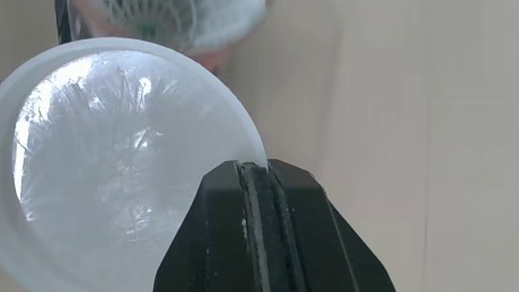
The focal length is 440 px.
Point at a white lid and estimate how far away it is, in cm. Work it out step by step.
Location: (97, 141)
Edge pixels: (18, 279), (183, 56)
Size in pixels = sqrt((183 - 18)^2 + (279 - 56)^2) = 277 px
Real size: about 6.7 cm
Depth = focal length * real size / size in pixels = 440 * 6.7 / 277 = 10.6 cm
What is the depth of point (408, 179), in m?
0.301
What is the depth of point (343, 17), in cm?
31.4
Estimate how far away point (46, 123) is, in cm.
10.9
